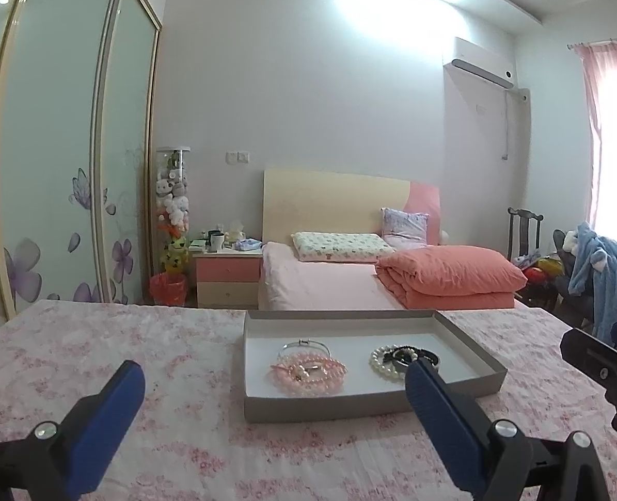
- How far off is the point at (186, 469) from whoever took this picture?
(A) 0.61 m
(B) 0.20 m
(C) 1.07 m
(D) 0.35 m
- B
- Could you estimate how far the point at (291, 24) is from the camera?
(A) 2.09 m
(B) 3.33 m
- A
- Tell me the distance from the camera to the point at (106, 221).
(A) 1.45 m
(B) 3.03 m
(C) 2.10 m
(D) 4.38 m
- A
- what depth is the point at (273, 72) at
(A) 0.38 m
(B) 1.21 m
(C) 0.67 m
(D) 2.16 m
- D
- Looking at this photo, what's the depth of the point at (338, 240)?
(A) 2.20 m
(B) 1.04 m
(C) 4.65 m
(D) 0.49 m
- A
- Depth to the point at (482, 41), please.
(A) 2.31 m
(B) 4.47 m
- A
